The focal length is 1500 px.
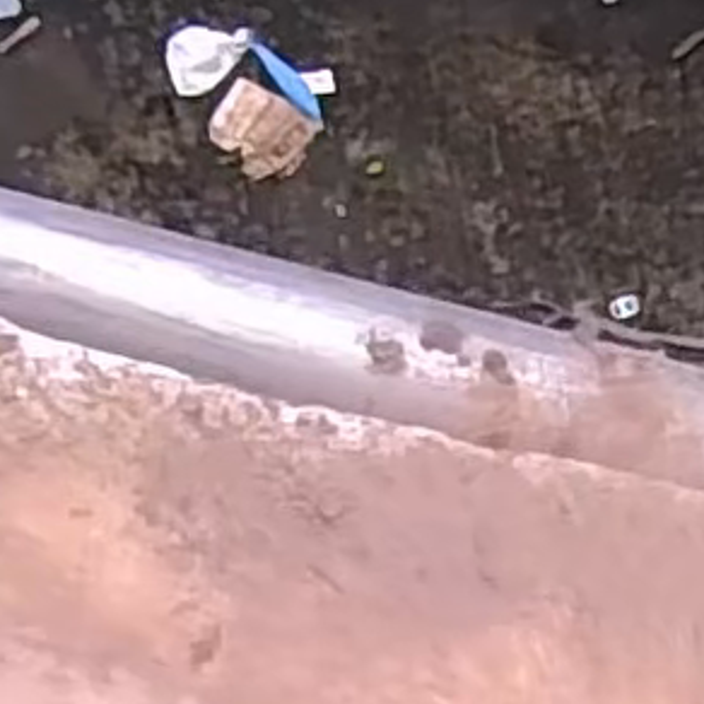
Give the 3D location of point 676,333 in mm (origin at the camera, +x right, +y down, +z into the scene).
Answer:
(285, -16, 1312)

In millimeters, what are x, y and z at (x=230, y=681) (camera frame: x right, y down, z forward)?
(-21, 57, 262)

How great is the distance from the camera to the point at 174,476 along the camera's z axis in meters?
0.285

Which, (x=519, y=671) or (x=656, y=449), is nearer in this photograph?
(x=519, y=671)

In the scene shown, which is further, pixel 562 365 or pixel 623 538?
pixel 562 365

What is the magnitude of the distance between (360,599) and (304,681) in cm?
1.9

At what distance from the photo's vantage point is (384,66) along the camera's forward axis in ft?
4.579

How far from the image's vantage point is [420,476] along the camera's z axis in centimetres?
28.8

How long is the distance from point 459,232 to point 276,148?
0.182 metres

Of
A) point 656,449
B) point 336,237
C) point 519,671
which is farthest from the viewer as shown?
point 336,237

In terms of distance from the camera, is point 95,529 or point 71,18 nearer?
point 95,529

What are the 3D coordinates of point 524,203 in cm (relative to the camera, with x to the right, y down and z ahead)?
(15.5, -13.3, 135.2)

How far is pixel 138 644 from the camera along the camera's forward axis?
264 millimetres

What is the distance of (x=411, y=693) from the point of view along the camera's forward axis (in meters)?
0.263

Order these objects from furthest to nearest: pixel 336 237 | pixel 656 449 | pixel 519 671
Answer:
pixel 336 237 > pixel 656 449 > pixel 519 671

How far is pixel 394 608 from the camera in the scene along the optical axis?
27.2 cm

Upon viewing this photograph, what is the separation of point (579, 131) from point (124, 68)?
42.3 cm

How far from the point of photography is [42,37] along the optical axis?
1405 mm

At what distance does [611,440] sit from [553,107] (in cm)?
88.2

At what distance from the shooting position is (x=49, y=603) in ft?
0.879

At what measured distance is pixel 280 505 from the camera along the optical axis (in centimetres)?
28.1

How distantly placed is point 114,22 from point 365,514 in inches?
47.03
